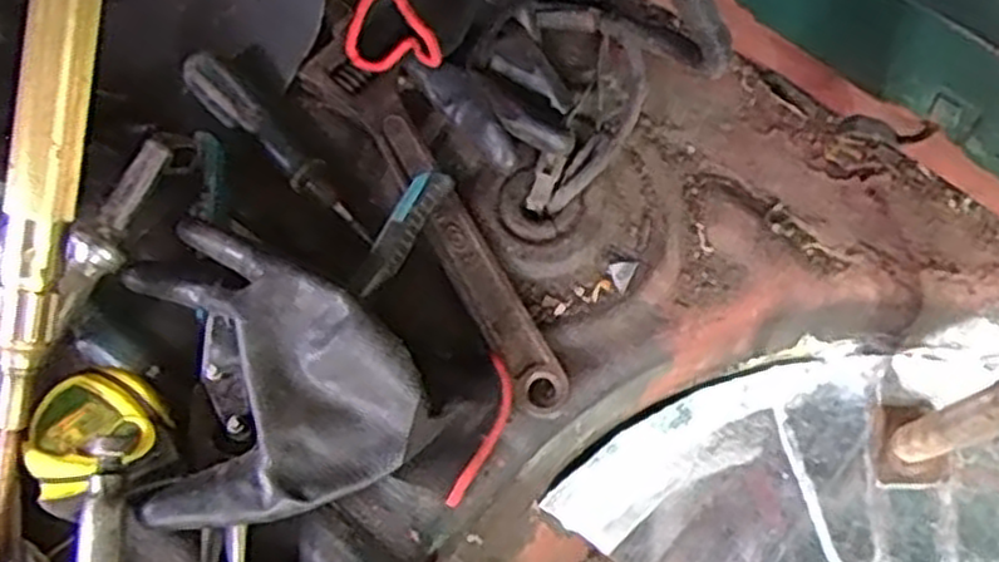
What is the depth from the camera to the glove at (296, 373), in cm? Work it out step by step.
Opposite edges: (122, 275), (432, 435)
Real size parallel to the image plane ≈ 17.0 cm
Apparent size = √((432 - 122)² + (435 - 275)²) = 349 px
Focal length ≈ 890 px
Distance from the camera = focal length × real size / apparent size = 890 × 17.0 / 349 = 43.4 cm
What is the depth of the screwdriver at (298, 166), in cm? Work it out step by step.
Opposite edges: (182, 66), (372, 237)
Real size parallel to the image plane ≈ 14.2 cm
Apparent size = √((372 - 182)² + (237 - 66)²) = 256 px
Distance from the camera = focal length × real size / apparent size = 890 × 14.2 / 256 = 49.4 cm
